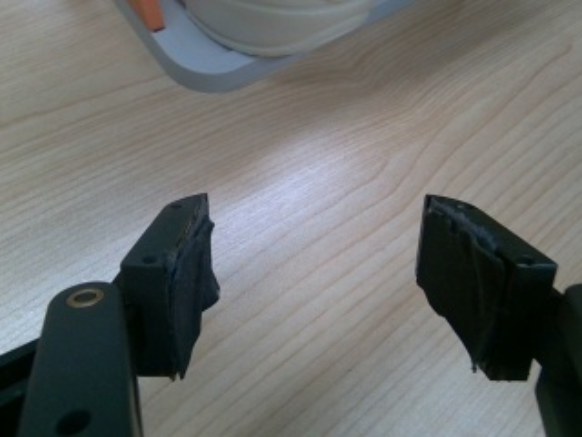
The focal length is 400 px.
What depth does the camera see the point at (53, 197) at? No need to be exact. 14 centimeters
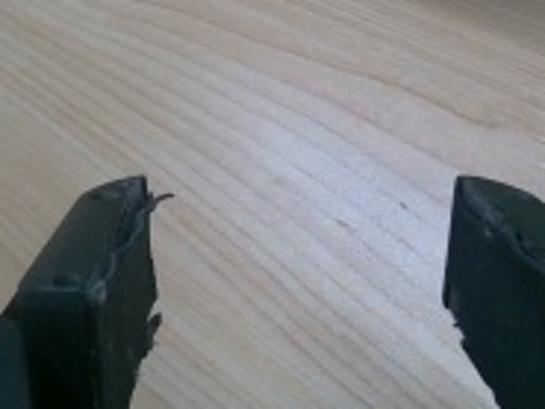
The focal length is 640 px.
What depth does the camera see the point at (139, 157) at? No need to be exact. 21 centimeters
